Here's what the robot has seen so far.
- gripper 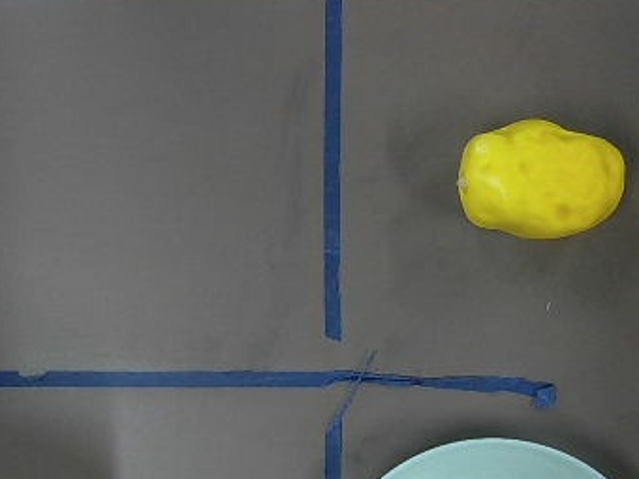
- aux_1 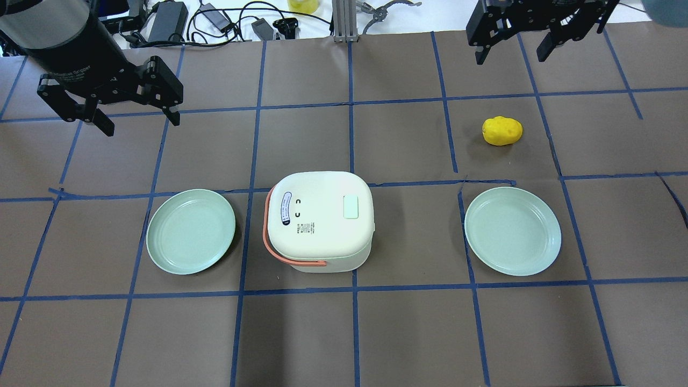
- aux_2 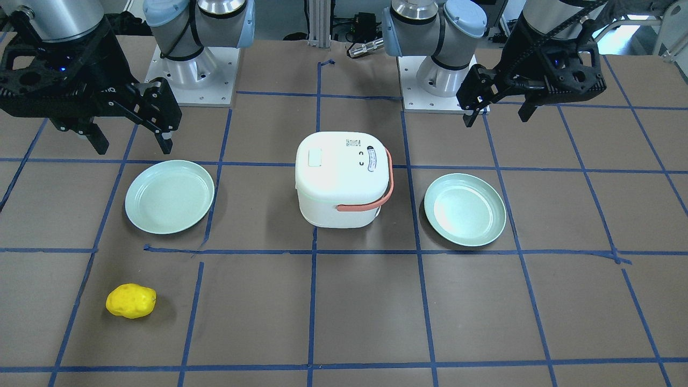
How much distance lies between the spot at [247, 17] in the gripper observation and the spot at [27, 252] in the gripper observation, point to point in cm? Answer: The spot at [247, 17] in the gripper observation and the spot at [27, 252] in the gripper observation sit about 19.5 centimetres from each other.
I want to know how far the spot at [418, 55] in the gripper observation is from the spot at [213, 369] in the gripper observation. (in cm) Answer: The Euclidean distance from the spot at [418, 55] in the gripper observation to the spot at [213, 369] in the gripper observation measures 22.5 centimetres.
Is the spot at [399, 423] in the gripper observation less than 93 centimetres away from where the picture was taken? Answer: Yes
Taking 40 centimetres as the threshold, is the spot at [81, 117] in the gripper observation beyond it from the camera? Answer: Yes
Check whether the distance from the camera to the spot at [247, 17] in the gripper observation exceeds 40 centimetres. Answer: Yes
